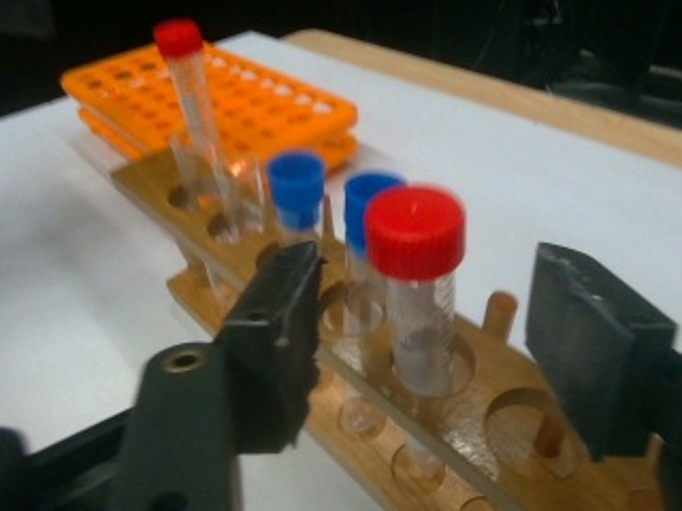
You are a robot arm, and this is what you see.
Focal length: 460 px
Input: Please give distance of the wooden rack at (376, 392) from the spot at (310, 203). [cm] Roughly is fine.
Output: Estimated: 5 cm.
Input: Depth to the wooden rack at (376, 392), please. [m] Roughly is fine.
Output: Approximately 0.12 m.
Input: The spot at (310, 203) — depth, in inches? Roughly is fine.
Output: Approximately 5 in.
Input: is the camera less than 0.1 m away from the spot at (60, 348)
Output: Nope
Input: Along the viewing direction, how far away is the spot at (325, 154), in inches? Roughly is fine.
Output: Approximately 13 in.
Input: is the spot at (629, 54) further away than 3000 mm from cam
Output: Nope
